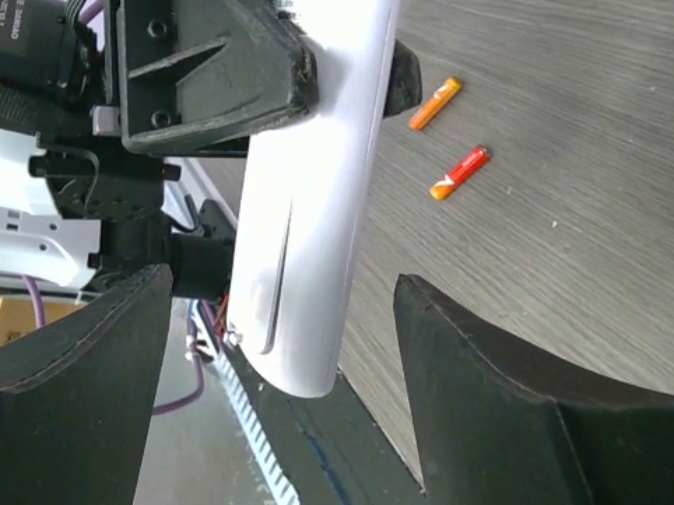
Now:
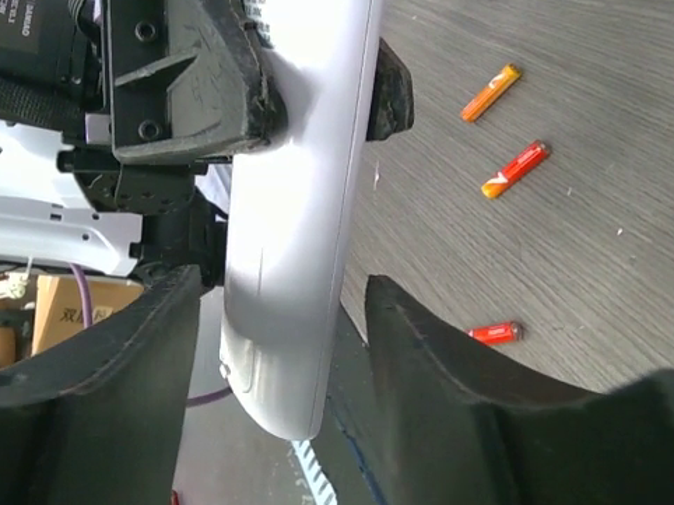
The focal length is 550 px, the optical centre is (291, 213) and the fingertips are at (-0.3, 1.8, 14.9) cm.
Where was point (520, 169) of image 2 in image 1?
[465, 172]
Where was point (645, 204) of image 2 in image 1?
[575, 199]
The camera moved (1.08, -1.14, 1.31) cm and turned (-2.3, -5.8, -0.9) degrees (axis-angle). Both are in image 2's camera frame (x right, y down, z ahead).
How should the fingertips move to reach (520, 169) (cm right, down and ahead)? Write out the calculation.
Same point in image 1: (465, 172)
Lens distortion: small
Without the rotation = (465, 172) rotated by (2.3, 5.8, 0.9) degrees = (530, 151)
Shift in y = 151 − 169 = -18 px
Pixels from centre = 151 − 213 = -62 px
Depth = (focal length × move down − pixels from centre × move ahead) / shift = (550 × (-1.14) − (-62) × 1.31) / (-18) = (-627 − (-81.22)) / (-18) = -545.78 / (-18) = 30.3 cm
Right of the camera = (x − centre x) × depth / focal length = (520 − 291) × 30.3 / 550 = 12.6 cm
Down from the camera = (y − centre y) × depth / focal length = (169 − 213) × 30.3 / 550 = -2.4 cm
From the fingertips = (right, down, depth) − fingertips = (12.6, -2.4, 30.3) − (-0.3, 1.8, 14.9) = (12.9, -4.2, 15.4) cm
If I closed now, would that point be between the fingertips? no
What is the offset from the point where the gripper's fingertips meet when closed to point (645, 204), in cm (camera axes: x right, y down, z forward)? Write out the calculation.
Same point in image 1: (575, 199)
Lens distortion: small
Without the rotation = (575, 199) rotated by (2.3, 5.8, 0.9) degrees = (651, 181)
Shift in y = 181 − 204 = -23 px
Pixels from centre = 181 − 213 = -32 px
Depth = (focal length × move down − pixels from centre × move ahead) / shift = (550 × (-1.14) − (-32) × 1.31) / (-23) = (-627 − (-41.92)) / (-23) = -585.08 / (-23) = 25.4 cm
Right of the camera ≈ 16.6 cm
Down from the camera ≈ -0.4 cm
From the fingertips = (right, down, depth) − fingertips = (16.6, -0.4, 25.4) − (-0.3, 1.8, 14.9) = (16.9, -2.2, 10.5) cm
If I closed now, would that point be between the fingertips? no
